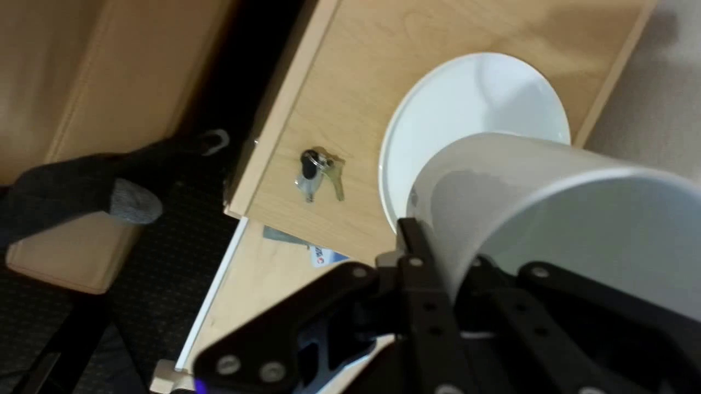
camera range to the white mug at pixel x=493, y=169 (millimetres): 141
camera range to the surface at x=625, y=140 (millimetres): 542
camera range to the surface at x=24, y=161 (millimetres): 405
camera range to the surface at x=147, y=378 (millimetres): 1190
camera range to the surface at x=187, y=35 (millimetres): 422
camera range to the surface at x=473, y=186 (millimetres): 140
